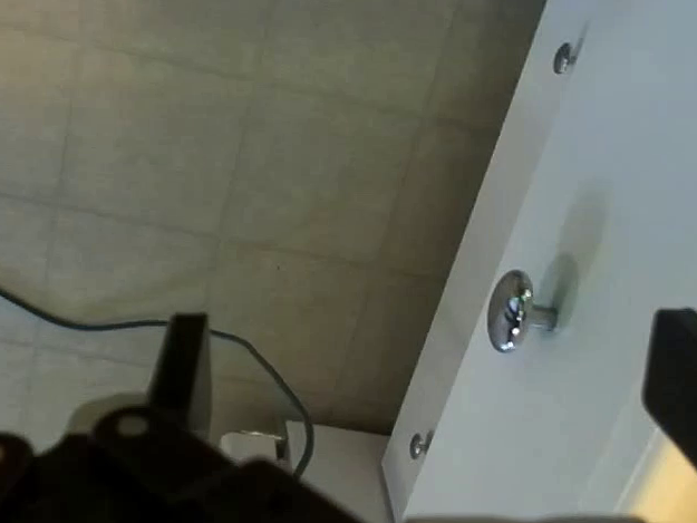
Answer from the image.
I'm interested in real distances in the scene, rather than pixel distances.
<question>how far the point at [182, 213] from the point at [55, 59]</question>
<answer>around 257 millimeters</answer>
<question>Which is further off, the point at [580, 118] or the point at [55, 59]?</question>
<answer>the point at [55, 59]</answer>
<question>Judging from the image, how far is the point at [580, 118] from the point at [132, 125]?</question>
<answer>around 826 millimeters</answer>
<question>How far away from the viewer does the point at [59, 396] sit?</question>
<answer>around 1187 millimeters</answer>
<question>How far do you reckon the point at [54, 322] is from the point at [59, 396]?</question>
<answer>around 120 millimeters</answer>
<question>Tell me the distance from the viewpoint to the point at [182, 213].</question>
<answer>around 1098 millimeters</answer>
<question>How far away does the point at [132, 125] sit from the point where this was shot?</question>
<answer>around 1046 millimeters</answer>
